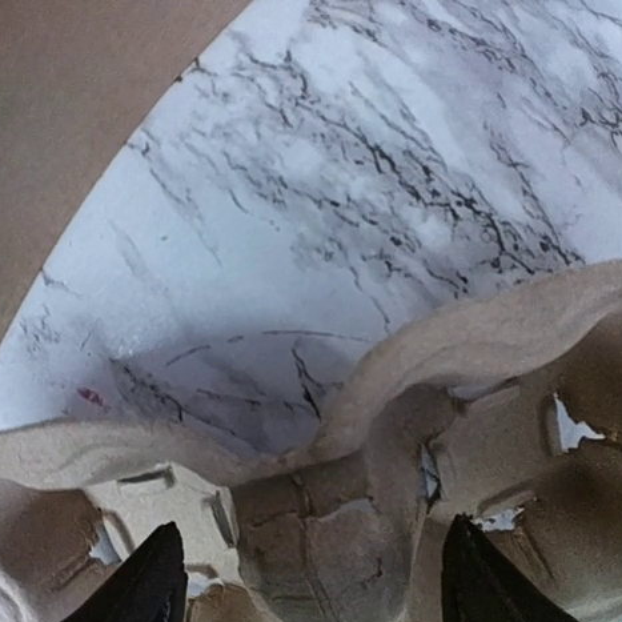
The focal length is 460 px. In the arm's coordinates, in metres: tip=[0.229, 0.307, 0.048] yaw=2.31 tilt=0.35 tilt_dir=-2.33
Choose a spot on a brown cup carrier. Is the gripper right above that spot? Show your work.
Brown cup carrier: at (314, 540)
Spot straight below the gripper: (313, 549)
Error right in the picture ≈ 0.001 m
Error up in the picture ≈ 0.013 m
Picture right, in the arm's axes = (cos(yaw), sin(yaw)) = (cos(2.31), sin(2.31)) = (-0.674, 0.739)
Picture up, in the arm's axes = (-sin(yaw), cos(yaw)) = (-0.739, -0.674)
Move = error right × picture right + error up × picture up = 0.001 × (-0.674, 0.739) + 0.013 × (-0.739, -0.674) = (-0.010, -0.008) m
New position = tip + move = (0.229, 0.307) + (-0.010, -0.008) = (0.219, 0.299) m
Length of the move = √((-0.010)² + (-0.008)²) = 0.013 m
Lined up (within 0.02 m)? 0.013 < 0.02, so yes
